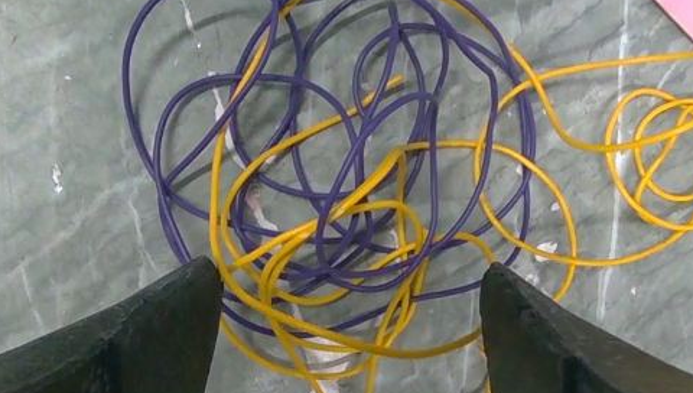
Operator: the depth at point [585, 91], in centimetres?
Robot: Somewhere near 20.5 centimeters.
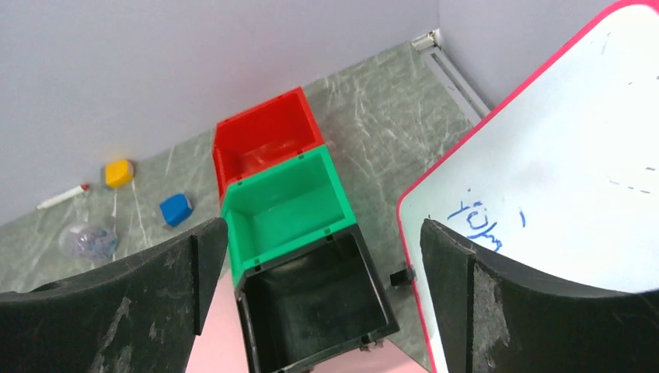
Operator: the depth at point [423, 179], in centimetres?
Robot: Somewhere near 39.5 centimeters.
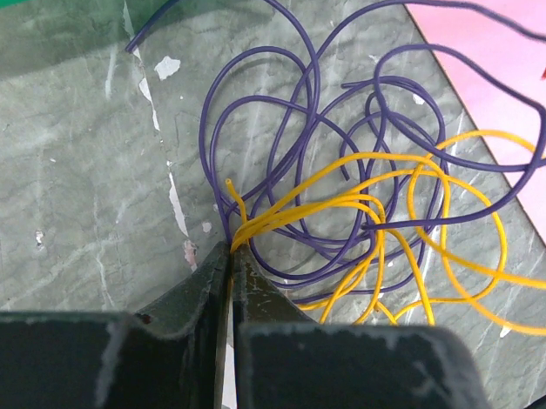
Operator: the depth at point [256, 185], in centimetres?
Robot: Somewhere near 15.1 centimeters.
